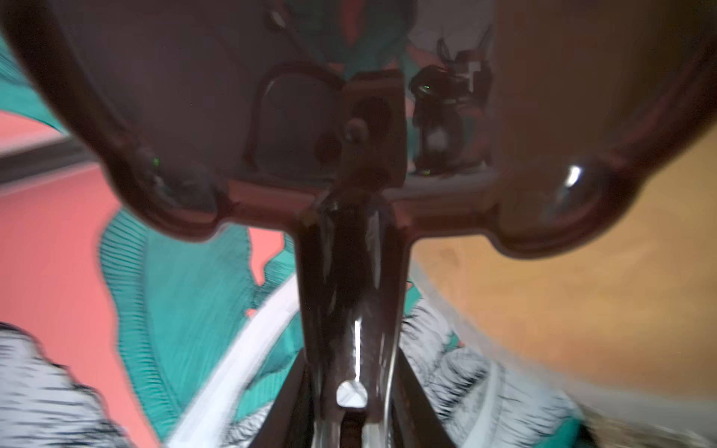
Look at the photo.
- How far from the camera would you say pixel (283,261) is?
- 399 mm
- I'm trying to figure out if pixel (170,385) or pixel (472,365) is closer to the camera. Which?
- pixel (170,385)
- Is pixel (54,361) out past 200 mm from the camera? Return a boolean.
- true
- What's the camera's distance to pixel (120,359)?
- 319 mm
